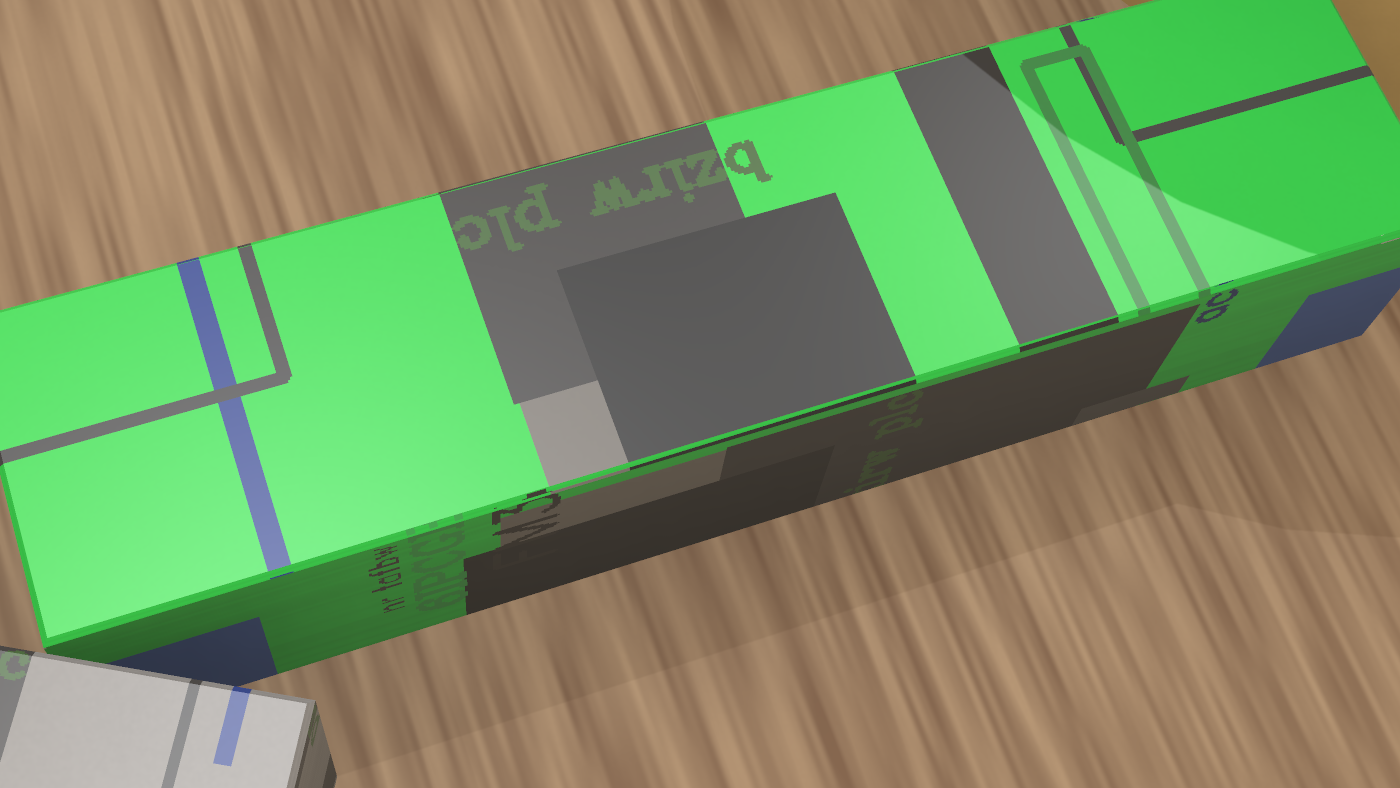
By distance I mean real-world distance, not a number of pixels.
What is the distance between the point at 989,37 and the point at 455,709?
0.462ft

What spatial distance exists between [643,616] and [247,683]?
2.19 inches

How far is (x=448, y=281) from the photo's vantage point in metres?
0.283

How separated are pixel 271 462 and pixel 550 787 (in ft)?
0.201

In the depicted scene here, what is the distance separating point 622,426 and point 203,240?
0.086m

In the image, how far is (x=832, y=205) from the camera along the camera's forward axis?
0.292 m

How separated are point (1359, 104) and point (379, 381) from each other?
14.4cm

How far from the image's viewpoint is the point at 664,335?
0.925 feet

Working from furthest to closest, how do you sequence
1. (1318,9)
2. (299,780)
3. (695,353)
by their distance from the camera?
(1318,9) > (695,353) > (299,780)

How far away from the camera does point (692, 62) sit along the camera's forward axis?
345 millimetres

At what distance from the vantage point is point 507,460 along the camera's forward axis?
0.273m

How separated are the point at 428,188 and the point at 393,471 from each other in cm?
7.4

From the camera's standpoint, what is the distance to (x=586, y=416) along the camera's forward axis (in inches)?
10.87

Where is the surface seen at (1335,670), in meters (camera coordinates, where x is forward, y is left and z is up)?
(0.310, -0.092, -0.040)

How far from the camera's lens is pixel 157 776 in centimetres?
25.3

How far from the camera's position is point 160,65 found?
0.337 meters

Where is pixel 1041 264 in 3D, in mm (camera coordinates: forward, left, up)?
(291, -46, 18)

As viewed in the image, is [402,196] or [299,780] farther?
[402,196]

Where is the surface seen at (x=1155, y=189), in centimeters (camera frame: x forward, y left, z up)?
(29.7, -6.3, 2.8)

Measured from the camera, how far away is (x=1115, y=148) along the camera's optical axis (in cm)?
29.9

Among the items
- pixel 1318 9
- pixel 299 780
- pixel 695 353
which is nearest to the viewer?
pixel 299 780
